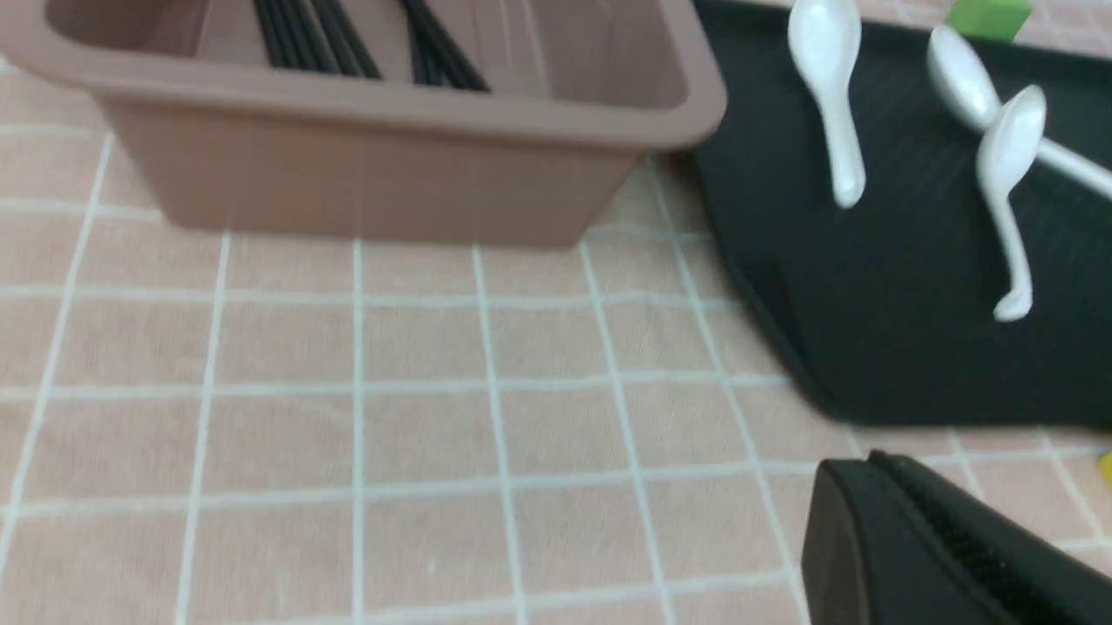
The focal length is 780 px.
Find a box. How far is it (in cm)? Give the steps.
Pixel: (364, 166)
Opposite edges: (109, 124), (718, 124)
Size in the image = 718 − 109 = 609 px
Actual size ≈ 19.4 cm
Depth = focal length × actual size ÷ size in the image = 780 × 19.4 ÷ 609 = 24.8 cm
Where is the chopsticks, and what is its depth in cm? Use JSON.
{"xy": [302, 35], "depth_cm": 38.4}
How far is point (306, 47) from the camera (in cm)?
38.0
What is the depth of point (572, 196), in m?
0.297
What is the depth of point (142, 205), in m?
0.304
